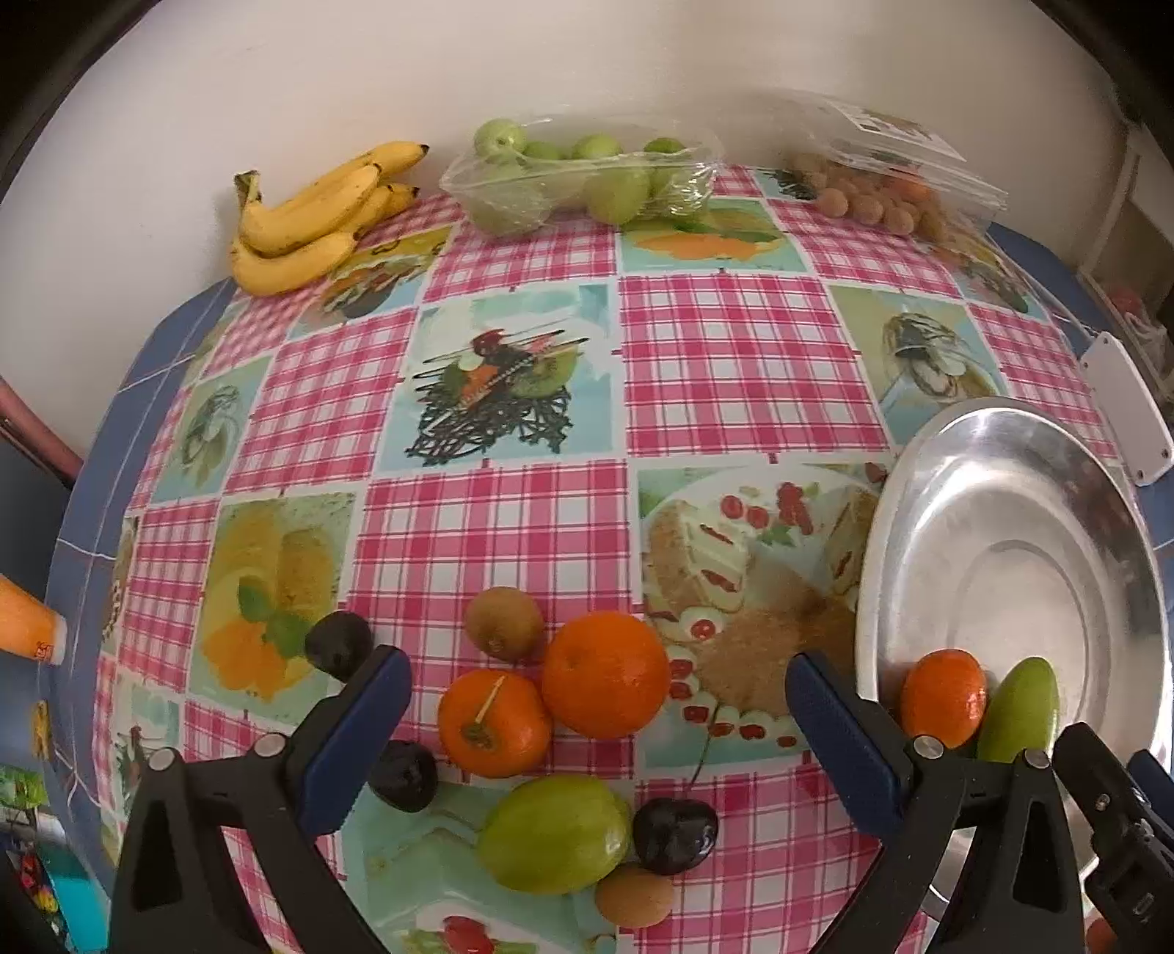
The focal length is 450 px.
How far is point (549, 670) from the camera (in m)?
0.129
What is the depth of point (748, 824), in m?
0.123
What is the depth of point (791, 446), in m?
0.181
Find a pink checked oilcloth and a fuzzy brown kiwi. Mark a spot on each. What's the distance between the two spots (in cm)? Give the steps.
Pink checked oilcloth: pixel (734, 346), depth ≈ 20.6 cm
Fuzzy brown kiwi: pixel (505, 622), depth ≈ 14.2 cm
Difference across the image ≈ 15.5 cm
Depth difference = 20.6 - 14.2 = 6.4 cm
Distance = √(difference across the image² + depth difference²) = √(15.5² + 6.4²) = 16.8 cm
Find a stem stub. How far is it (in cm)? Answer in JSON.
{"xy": [477, 733], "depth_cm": 11.9}
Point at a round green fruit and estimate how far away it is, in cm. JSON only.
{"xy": [555, 834], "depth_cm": 10.3}
